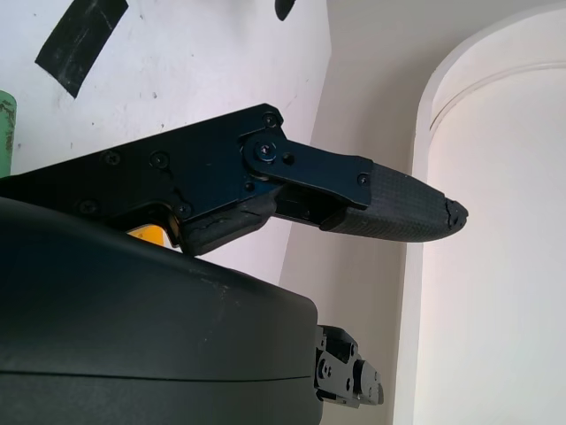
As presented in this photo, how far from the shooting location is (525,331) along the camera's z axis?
558mm

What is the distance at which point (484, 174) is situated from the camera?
2.291ft

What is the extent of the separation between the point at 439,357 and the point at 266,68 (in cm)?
54.1

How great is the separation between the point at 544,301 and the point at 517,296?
38 millimetres

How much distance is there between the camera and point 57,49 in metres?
0.192

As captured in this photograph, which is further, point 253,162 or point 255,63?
point 255,63

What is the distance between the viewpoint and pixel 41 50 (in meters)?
0.184

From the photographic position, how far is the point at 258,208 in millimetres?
87

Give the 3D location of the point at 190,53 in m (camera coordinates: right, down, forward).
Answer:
(-0.092, -0.148, 0.319)

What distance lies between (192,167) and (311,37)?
0.753 meters

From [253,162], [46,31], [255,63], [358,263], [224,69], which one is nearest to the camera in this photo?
[253,162]

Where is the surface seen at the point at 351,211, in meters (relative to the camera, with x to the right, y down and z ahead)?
(0.016, -0.001, 0.092)

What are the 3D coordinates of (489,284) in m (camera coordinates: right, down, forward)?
(0.347, 0.124, 0.602)

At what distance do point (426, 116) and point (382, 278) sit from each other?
1.113 ft

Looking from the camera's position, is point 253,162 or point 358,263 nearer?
point 253,162

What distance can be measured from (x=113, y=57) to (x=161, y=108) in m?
0.058

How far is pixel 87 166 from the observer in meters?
0.074

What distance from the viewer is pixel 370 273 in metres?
0.627

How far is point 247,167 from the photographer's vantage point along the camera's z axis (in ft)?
0.278

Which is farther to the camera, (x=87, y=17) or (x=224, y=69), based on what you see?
(x=224, y=69)

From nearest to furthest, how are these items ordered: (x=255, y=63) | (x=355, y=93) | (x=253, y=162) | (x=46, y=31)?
(x=253, y=162)
(x=46, y=31)
(x=255, y=63)
(x=355, y=93)

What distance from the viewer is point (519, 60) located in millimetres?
745

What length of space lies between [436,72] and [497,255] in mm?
408
